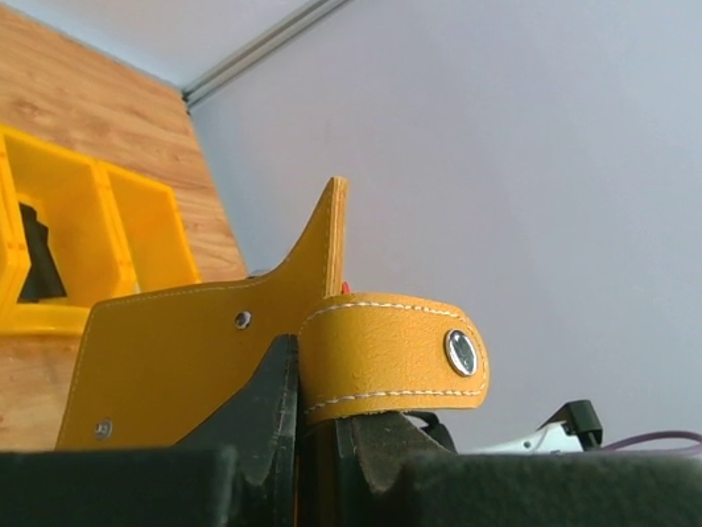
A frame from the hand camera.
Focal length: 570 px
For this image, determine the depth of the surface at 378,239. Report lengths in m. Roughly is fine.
0.96
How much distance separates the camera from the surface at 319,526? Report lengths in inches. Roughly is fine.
3
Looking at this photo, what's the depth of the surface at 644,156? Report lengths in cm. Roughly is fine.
83
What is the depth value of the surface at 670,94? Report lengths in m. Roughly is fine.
0.82
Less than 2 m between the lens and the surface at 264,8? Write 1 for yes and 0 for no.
1
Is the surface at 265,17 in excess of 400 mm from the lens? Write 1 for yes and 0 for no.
1
